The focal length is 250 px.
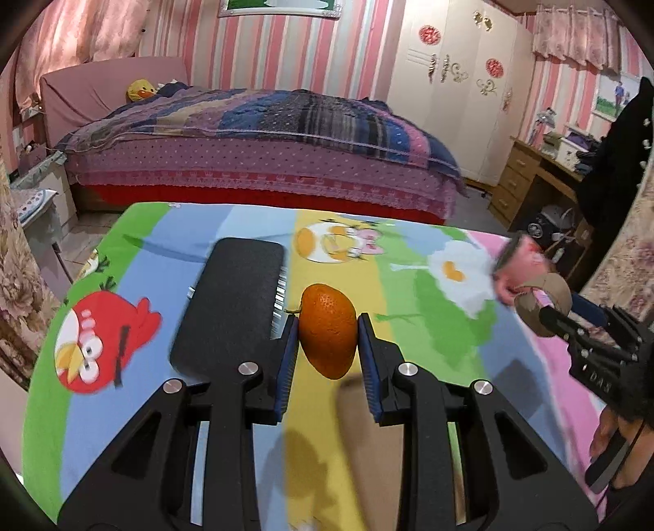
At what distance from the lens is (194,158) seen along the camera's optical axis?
0.86m

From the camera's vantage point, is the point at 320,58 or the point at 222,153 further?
the point at 320,58

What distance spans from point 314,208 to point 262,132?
0.38m

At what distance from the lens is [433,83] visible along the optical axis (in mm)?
1734

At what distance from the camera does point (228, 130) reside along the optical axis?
823 millimetres

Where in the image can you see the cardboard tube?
(543, 302)

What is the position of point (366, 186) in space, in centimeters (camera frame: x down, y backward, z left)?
(-29.3, -97.1, -15.9)

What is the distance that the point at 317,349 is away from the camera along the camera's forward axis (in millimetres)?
105

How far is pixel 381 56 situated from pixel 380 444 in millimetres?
3039

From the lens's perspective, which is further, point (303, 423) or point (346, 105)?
point (346, 105)

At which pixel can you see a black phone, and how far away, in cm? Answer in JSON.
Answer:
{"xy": [232, 302], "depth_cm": 20.3}

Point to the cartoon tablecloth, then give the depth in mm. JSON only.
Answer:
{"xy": [122, 286], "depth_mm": 202}

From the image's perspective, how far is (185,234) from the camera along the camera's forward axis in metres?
0.27

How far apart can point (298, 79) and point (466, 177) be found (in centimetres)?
211.3

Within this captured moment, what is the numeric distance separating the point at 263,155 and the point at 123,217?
2.282 feet

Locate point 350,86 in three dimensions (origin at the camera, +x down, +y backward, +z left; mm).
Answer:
(-1894, -2279, -262)

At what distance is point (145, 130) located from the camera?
76.6 cm

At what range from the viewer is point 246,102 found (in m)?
1.06

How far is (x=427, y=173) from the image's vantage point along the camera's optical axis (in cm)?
92.5

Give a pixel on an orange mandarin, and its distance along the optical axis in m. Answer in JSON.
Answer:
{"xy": [328, 331], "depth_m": 0.105}
